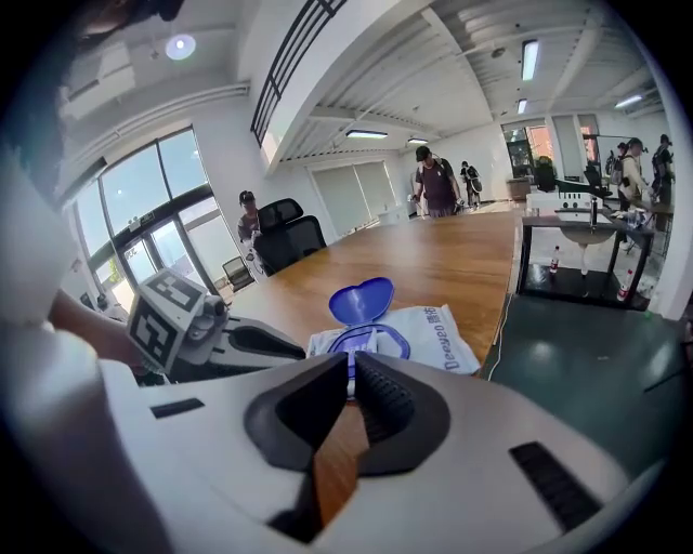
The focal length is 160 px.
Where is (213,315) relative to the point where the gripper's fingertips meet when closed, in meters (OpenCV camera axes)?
(-0.161, 0.002, 0.062)

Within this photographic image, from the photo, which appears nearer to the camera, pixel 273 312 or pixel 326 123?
pixel 273 312

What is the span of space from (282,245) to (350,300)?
990mm

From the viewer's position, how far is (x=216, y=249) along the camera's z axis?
10.224 feet

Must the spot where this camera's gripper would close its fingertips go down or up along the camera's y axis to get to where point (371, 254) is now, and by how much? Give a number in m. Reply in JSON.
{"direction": "up", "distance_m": 0.116}

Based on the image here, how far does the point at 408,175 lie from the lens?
5242mm

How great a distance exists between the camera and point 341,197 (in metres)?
4.601

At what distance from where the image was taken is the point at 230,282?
10.396 ft

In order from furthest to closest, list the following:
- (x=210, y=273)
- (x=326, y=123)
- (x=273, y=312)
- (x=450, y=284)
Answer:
(x=210, y=273) → (x=326, y=123) → (x=273, y=312) → (x=450, y=284)

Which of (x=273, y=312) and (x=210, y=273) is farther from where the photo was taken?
(x=210, y=273)

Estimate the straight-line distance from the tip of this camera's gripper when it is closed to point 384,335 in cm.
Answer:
10.3

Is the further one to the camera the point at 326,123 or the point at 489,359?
the point at 326,123

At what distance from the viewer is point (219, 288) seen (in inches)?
126.47

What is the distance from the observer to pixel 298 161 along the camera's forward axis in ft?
12.137

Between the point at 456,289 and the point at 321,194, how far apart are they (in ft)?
15.230

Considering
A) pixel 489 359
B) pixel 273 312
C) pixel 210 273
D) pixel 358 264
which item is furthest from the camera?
pixel 210 273

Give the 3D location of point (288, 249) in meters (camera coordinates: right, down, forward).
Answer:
(-0.424, -0.163, 1.139)

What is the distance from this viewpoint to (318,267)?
0.702m

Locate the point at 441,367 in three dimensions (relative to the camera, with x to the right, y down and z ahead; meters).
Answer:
(0.094, 0.096, 0.136)

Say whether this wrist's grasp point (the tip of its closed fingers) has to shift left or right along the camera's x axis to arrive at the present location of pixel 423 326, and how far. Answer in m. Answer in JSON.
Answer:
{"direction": "right", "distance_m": 0.102}

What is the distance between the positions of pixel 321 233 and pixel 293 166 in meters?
3.552

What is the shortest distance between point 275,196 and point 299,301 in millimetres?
3870

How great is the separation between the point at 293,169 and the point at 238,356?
460.4cm

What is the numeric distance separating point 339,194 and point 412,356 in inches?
197.57

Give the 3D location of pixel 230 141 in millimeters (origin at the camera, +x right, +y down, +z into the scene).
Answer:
(-2612, -2922, 2577)

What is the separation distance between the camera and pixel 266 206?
106.1cm

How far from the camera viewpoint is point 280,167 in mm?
3451
